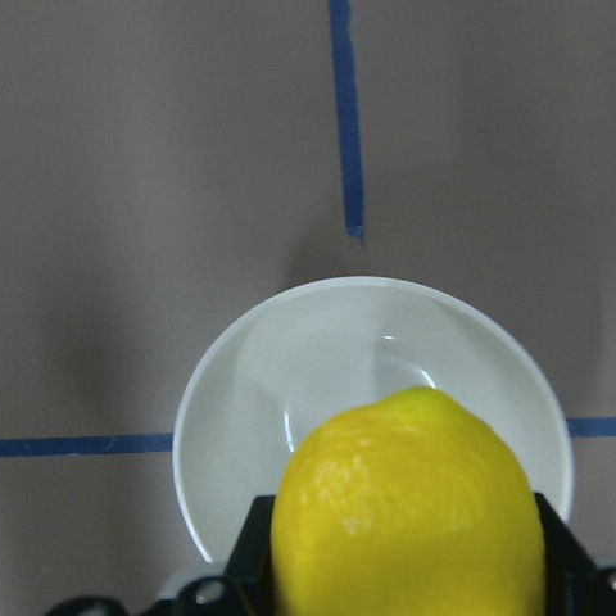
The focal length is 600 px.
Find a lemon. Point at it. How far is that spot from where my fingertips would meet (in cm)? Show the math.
Where the fingertips would meet: at (397, 524), depth ≈ 16.0 cm
Lemon: at (406, 513), depth ≈ 12.6 cm
Forward = object depth - fingertip depth = 12.6 - 16.0 = -3.4 cm
Right of the fingertips ≈ -0.1 cm
Down from the fingertips ≈ -1.4 cm
Distance = sqrt(forward^2 + right^2 + down^2) = sqrt((-3.4)^2 + (-0.1)^2 + (-1.4)^2) = 3.7 cm
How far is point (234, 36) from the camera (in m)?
0.268
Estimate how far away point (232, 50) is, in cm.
26.9
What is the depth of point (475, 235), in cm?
27.4
